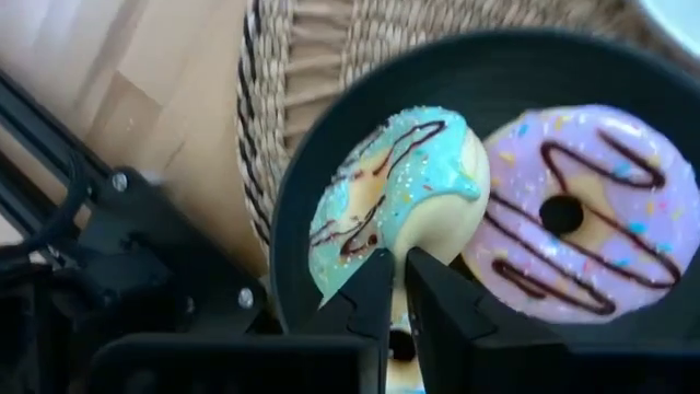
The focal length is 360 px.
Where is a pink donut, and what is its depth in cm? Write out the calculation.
Pixel: (582, 154)
Edge pixels: (567, 322), (609, 107)
Apparent span = √((609 − 567)² + (322 − 107)²) = 219 px
Real span ≈ 8.2 cm
Depth = focal length × real span / apparent span = 360 × 8.2 / 219 = 13.5 cm
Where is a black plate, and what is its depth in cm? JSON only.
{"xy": [492, 74], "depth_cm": 14.8}
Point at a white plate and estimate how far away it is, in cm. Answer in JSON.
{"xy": [684, 34], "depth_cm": 12.6}
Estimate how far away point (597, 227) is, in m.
0.13
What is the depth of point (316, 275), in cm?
13.5
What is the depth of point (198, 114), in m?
0.22
